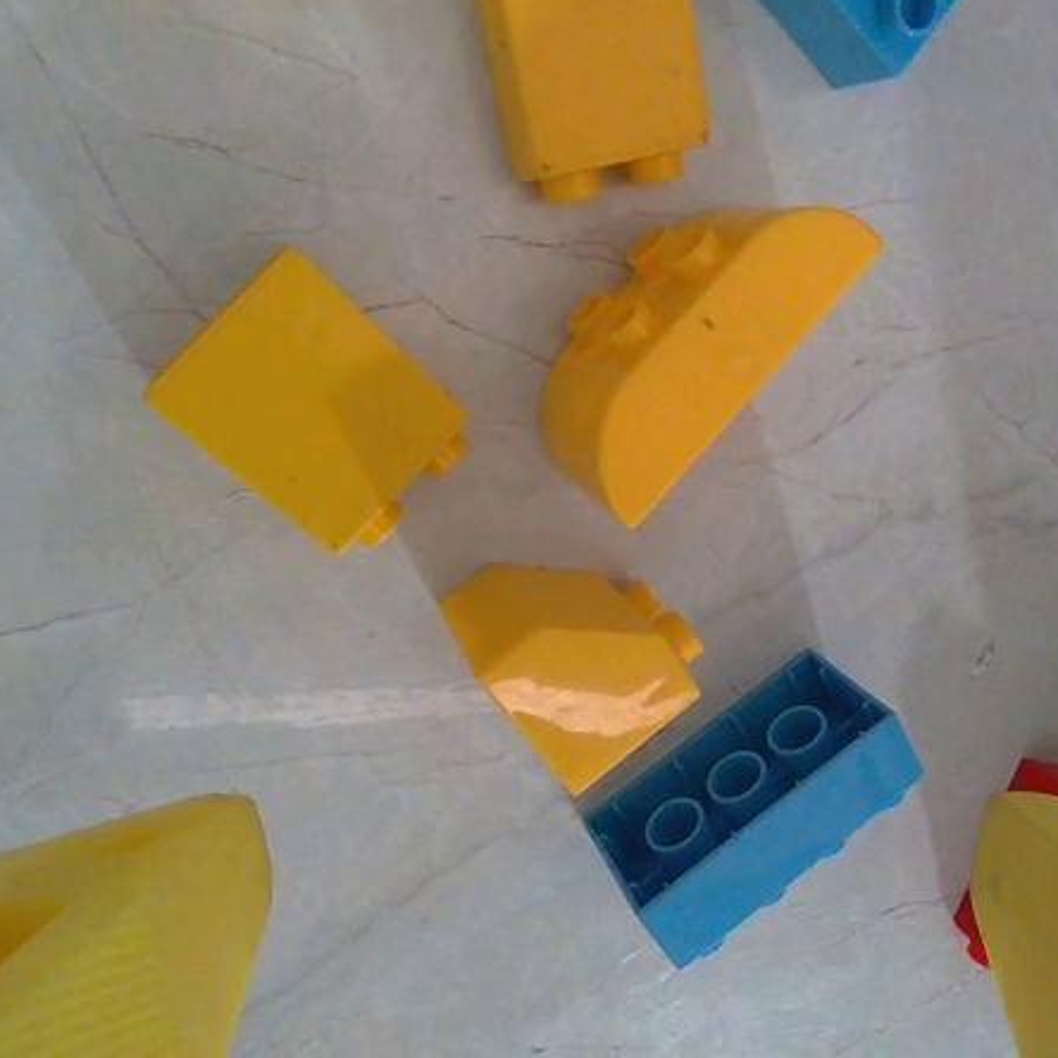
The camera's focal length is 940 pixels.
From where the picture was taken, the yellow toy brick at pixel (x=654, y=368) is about 145 millimetres away.
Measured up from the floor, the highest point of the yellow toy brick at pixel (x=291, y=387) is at 16 millimetres.
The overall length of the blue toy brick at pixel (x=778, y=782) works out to 63 millimetres.
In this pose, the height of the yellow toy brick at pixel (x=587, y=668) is 32 millimetres.
